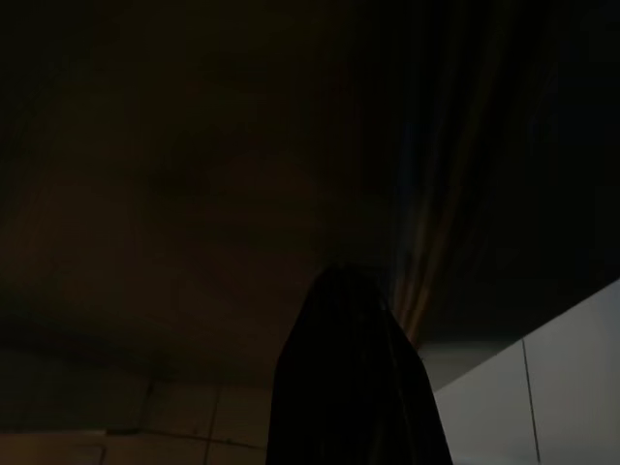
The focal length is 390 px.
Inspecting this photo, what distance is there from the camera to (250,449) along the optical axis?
31.26 inches

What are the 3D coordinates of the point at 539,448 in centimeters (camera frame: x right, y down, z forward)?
(41.0, 38.5, 69.1)

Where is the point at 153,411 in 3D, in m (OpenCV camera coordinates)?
(-0.346, 0.391, 0.849)

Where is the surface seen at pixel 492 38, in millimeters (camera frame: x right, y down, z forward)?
(41, -44, 87)

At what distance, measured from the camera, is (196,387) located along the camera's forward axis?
2.797 feet

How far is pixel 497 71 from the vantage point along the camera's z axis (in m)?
0.095

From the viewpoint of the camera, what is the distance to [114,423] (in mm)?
776

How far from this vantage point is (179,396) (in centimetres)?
85.2

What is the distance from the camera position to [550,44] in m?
0.088

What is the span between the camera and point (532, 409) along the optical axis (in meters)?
0.716

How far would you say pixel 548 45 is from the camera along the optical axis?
8.9 cm

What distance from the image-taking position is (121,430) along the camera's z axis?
795mm
